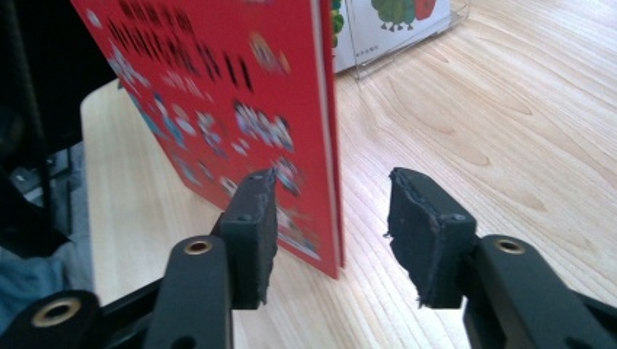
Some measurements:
spatial distance the spot at pixel (536, 261) to the caterpillar picture book located at (393, 18) ... 32.1 cm
depth of the spot at pixel (536, 261) ... 6.4 cm
direct distance the spot at pixel (566, 186)–the spot at pixel (185, 266) ... 27.6 cm
farther of the spot at pixel (185, 266) and the caterpillar picture book located at (393, 18) ... The caterpillar picture book located at (393, 18)
